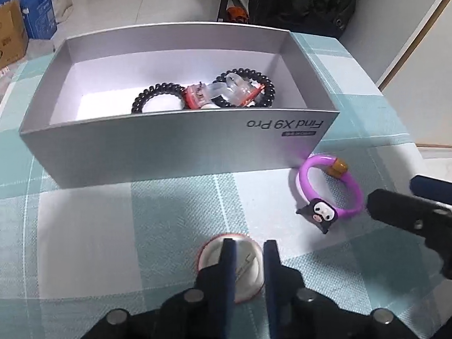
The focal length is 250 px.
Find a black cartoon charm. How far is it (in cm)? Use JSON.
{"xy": [323, 214], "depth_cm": 15.2}
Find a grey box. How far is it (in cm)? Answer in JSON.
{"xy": [78, 126], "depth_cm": 9.6}
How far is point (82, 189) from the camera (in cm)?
14.1
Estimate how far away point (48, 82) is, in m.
0.110
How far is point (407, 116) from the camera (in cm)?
53.8
